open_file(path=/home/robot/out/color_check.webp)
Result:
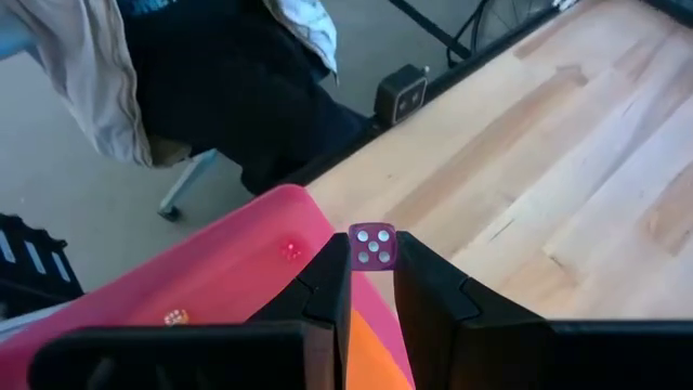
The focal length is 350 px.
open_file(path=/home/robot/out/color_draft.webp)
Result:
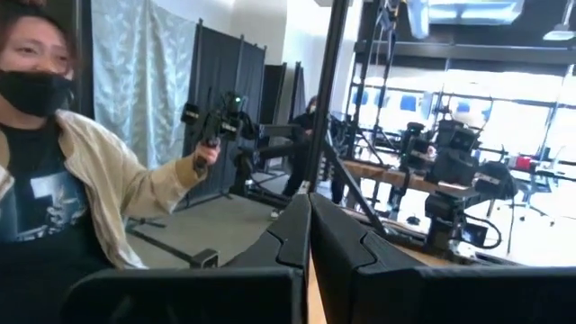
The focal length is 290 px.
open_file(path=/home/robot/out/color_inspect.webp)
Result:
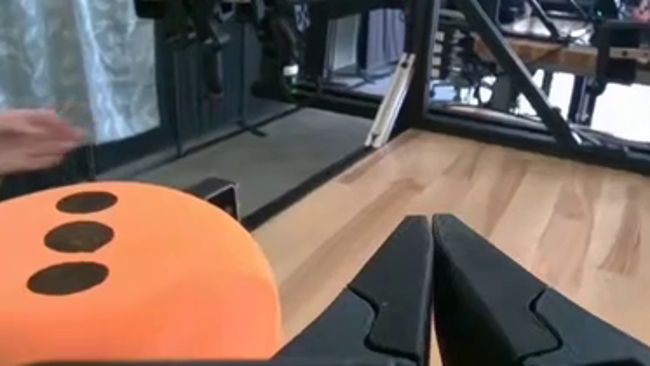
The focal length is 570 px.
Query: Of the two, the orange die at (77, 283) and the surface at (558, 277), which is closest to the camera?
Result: The orange die at (77, 283)
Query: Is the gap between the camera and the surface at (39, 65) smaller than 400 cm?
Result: Yep
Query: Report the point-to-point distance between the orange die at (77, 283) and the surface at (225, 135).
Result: 336 cm
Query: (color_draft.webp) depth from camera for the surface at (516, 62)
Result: 414 cm
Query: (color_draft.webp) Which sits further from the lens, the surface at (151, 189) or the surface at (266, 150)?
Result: The surface at (266, 150)
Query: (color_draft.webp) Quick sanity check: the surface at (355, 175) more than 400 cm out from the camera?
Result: Nope
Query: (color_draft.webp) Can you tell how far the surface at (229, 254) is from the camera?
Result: 224 cm
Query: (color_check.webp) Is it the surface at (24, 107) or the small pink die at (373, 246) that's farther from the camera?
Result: The surface at (24, 107)
